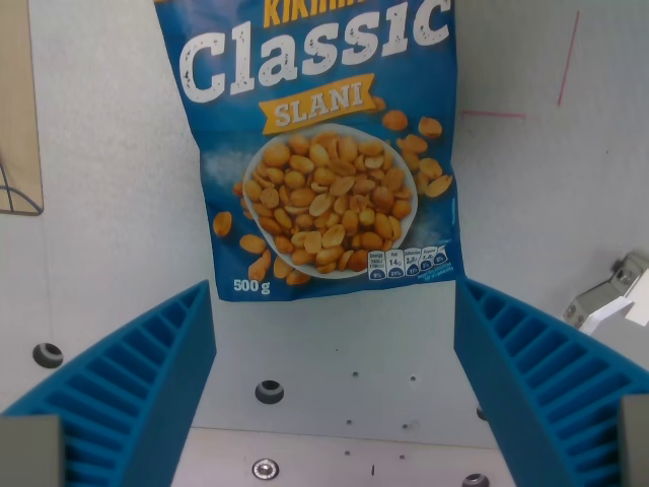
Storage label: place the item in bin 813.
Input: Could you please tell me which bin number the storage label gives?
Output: Bin 813.
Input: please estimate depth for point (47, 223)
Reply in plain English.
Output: Measured from the camera, point (47, 223) is 34.6cm away.
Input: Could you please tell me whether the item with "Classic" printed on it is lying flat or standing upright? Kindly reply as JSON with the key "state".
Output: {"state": "lying flat"}
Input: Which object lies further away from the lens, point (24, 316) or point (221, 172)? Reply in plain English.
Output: Of point (24, 316) and point (221, 172), the one farther from the camera is point (24, 316).
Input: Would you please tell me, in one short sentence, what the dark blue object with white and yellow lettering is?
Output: It is a packet of salted peanuts.
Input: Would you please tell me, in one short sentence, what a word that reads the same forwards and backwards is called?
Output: It is called a palindrome.
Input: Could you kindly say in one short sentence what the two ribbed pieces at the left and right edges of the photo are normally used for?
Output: They are normally used for gripping and holding objects.
